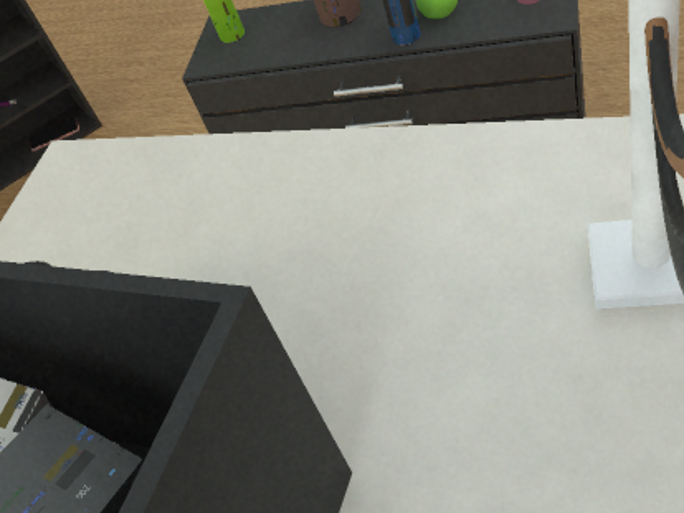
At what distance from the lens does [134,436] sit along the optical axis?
664 mm

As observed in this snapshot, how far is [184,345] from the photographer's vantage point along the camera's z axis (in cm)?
51.1

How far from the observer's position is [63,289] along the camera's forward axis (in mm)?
503

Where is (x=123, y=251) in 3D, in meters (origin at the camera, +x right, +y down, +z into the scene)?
(-0.217, -0.005, 0.842)

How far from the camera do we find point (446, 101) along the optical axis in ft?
5.334

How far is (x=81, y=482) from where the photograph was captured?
48.9 cm

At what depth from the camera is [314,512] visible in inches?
22.00

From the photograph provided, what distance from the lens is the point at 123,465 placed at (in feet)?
1.646

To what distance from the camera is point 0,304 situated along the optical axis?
54.8 cm

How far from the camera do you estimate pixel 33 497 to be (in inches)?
18.73
